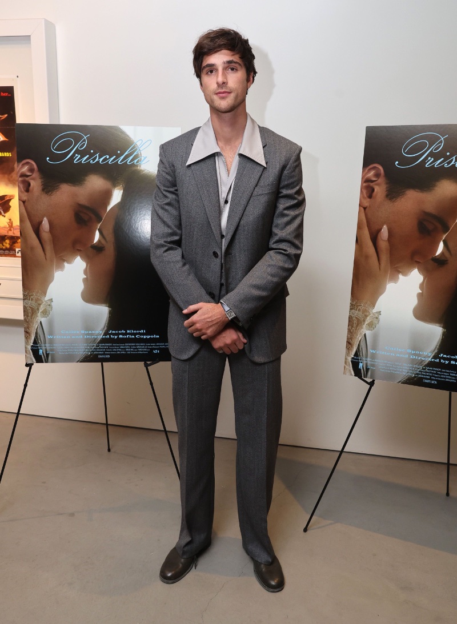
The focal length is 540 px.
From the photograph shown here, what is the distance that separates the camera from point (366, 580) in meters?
2.04

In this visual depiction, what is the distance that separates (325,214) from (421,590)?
177 cm

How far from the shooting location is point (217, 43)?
175 centimetres

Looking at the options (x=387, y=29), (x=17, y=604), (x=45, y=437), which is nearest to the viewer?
(x=17, y=604)

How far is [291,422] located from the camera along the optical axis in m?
3.13

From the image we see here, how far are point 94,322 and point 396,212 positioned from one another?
131 cm

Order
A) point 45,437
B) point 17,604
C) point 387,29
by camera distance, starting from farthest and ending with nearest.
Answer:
point 45,437 > point 387,29 > point 17,604

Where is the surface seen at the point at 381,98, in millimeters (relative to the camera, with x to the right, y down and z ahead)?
(756, -1053, 2646)

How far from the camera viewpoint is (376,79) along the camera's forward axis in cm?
263

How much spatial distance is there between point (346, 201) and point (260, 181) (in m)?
1.13

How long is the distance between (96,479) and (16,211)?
159 centimetres

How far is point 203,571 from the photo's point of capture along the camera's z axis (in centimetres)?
206

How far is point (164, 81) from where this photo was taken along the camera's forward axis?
2.85 meters

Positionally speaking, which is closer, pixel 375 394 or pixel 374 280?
pixel 374 280

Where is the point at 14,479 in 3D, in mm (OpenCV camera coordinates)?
(-1072, 842, 2691)

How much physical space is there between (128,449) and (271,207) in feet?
5.96

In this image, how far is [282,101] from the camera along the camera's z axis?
275 centimetres

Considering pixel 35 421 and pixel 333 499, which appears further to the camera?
pixel 35 421

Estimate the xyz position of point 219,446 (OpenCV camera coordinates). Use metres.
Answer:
(-0.05, 0.78, 3.12)

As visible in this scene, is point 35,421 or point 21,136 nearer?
point 21,136

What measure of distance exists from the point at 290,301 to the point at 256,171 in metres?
1.29

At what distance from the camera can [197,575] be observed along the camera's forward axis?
2.04 m

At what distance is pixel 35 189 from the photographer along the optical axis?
2.18 meters
